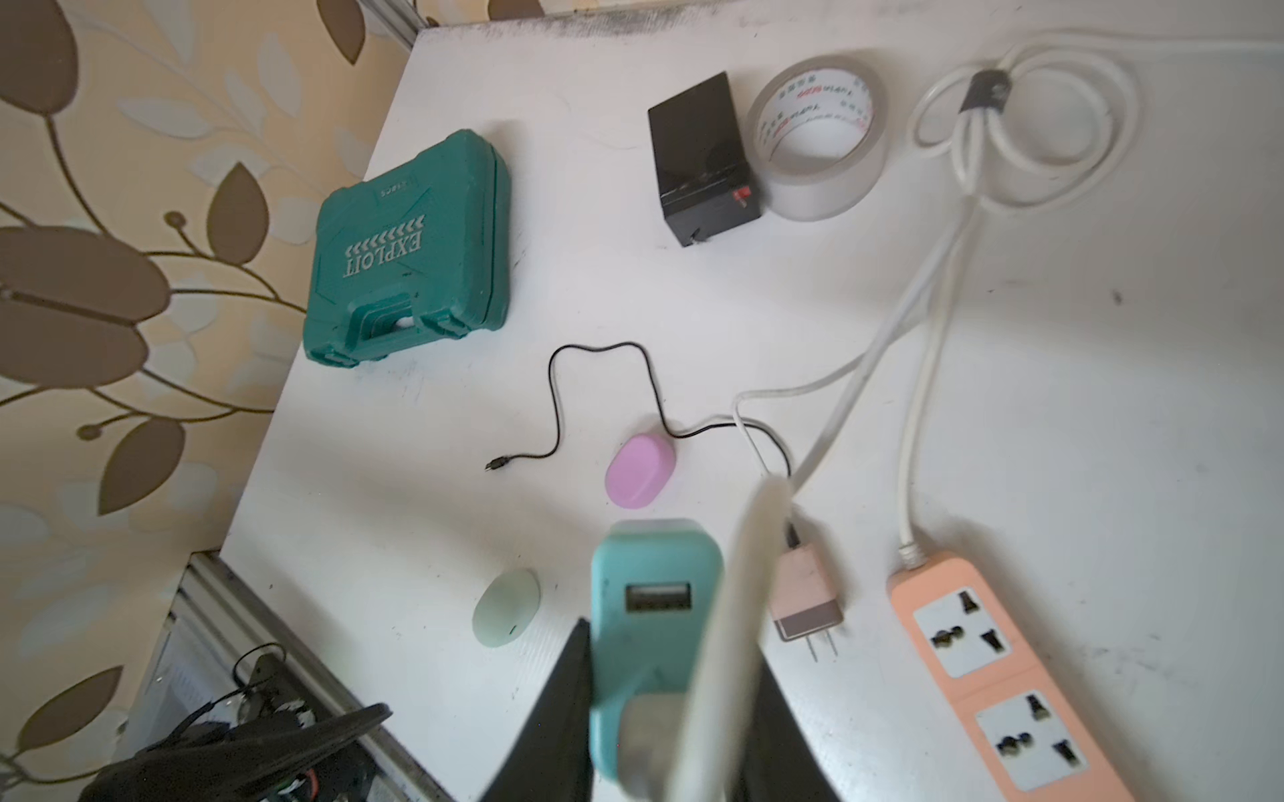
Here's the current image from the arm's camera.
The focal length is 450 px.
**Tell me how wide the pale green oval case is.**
4.9 centimeters.

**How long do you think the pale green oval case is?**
7.5 centimeters.

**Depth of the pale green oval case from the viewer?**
38.1 centimeters.

